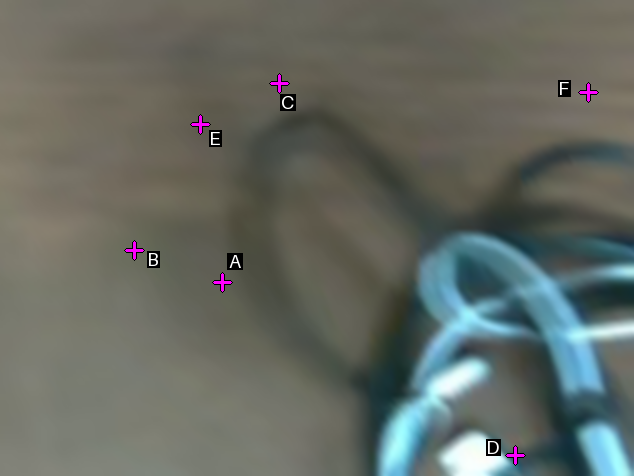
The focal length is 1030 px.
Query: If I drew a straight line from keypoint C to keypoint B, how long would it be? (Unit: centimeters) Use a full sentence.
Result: The 3D distance between keypoint C and keypoint B comes to 8.4 centimetres.
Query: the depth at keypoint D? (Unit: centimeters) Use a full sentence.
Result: The camera depth at keypoint D is 35.5 centimetres.
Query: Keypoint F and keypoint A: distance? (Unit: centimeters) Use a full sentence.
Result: The segment joining keypoint F and keypoint A has a length of 14.9 centimetres.
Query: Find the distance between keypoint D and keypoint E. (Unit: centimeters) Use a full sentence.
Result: The direct distance between keypoint D and keypoint E works out to 16.1 centimetres.
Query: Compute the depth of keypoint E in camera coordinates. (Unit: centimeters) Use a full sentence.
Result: The camera is separated from keypoint E by 38.5 centimetres.
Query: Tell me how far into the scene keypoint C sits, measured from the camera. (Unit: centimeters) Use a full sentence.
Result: From the viewpoint of this photo, keypoint C is 39.2 centimetres away.
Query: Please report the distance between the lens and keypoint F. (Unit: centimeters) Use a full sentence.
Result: The camera depth at keypoint F is 39.6 centimetres.
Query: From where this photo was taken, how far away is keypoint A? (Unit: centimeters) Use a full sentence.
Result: In this image, the depth of keypoint A is roughly 36.7 centimetres.
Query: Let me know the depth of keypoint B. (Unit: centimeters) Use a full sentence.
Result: Looking through the camera, keypoint B is about 36.9 centimetres away.
